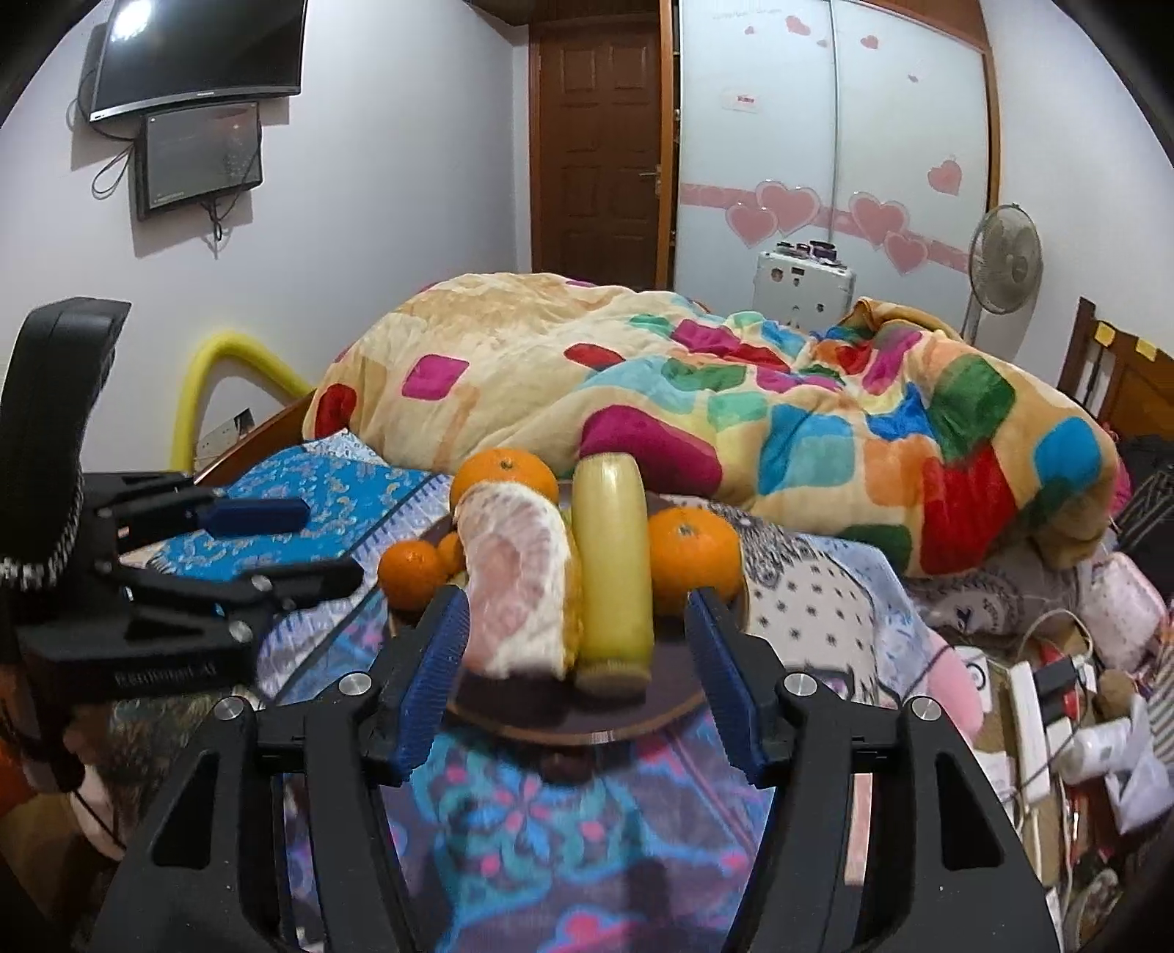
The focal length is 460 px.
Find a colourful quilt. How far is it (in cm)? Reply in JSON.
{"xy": [882, 432], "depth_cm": 48.5}
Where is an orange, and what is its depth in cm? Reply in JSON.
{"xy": [413, 574], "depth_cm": 20.9}
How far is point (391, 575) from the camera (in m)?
0.21
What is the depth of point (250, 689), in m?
0.19
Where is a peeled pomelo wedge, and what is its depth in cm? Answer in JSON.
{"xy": [523, 590], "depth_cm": 17.2}
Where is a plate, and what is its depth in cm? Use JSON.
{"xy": [552, 712], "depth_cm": 18.0}
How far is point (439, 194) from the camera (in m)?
1.75
